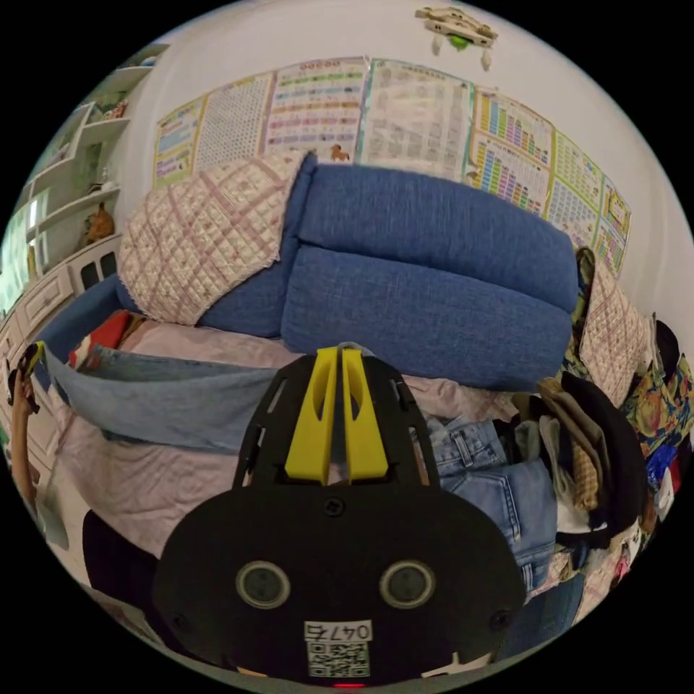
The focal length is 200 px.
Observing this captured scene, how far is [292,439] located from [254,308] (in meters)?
0.601

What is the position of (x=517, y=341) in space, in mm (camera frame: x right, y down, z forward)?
(485, -39, 475)

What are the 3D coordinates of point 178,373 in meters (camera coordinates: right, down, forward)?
(-0.517, 0.055, 0.486)

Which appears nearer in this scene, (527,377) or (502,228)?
(502,228)

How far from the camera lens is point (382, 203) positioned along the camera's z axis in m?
0.447

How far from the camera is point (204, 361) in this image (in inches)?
20.95

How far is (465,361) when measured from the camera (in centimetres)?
51.2

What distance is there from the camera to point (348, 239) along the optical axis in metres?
0.493

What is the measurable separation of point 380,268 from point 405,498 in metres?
0.530

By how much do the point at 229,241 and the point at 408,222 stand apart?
502mm

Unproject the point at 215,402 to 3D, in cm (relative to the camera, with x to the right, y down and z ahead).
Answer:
(-34.5, 12.1, 44.8)

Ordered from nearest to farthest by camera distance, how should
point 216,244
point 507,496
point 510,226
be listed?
1. point 507,496
2. point 510,226
3. point 216,244

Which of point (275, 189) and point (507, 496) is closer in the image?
point (507, 496)

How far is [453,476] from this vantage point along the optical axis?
29.0 cm

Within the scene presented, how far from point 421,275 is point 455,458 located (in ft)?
1.448

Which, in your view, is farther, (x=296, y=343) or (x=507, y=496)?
(x=296, y=343)

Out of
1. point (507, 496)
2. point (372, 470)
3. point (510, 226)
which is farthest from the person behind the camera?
point (510, 226)

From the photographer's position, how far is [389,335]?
514 millimetres

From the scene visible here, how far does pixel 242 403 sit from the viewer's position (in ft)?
1.506

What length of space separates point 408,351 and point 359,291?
0.201 metres

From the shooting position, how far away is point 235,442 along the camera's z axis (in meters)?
0.382

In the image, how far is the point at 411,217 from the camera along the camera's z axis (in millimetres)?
444

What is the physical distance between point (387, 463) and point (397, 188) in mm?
617
